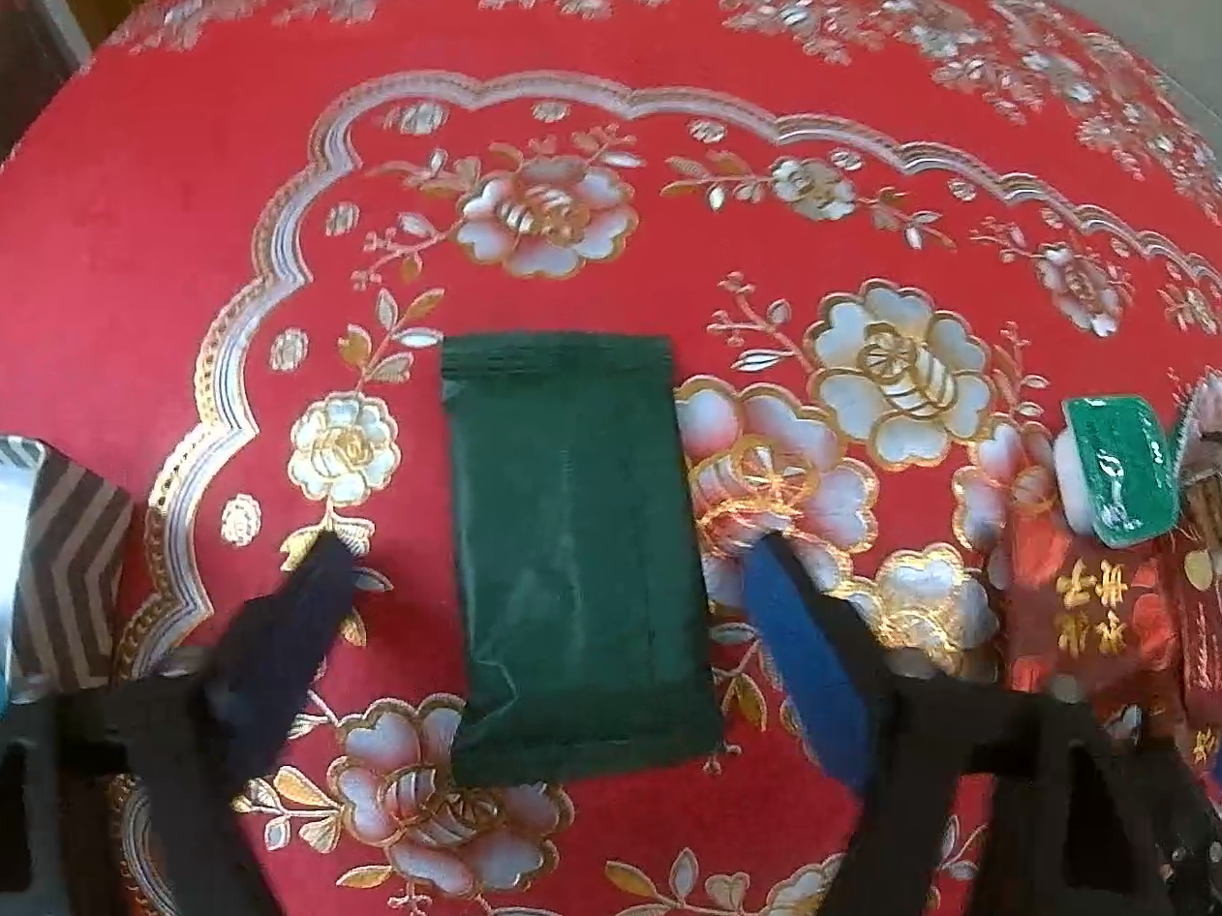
Q1. how wide would u say the dark green packet is
Use cm. A rough figure will do. Don't use digits.
A1. five centimetres

Q2. I'd like to know which is nearer the camera: the open box or the counter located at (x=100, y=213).
A2. the open box

Q3. Please determine how far apart the open box located at (x=71, y=533) and the counter are. Use cm. A rough figure will do. Don't use digits.
A3. fourteen centimetres

Q4. How far back from the lens is the dark green packet in cm? A rough figure will do. Don't use digits.
A4. eleven centimetres

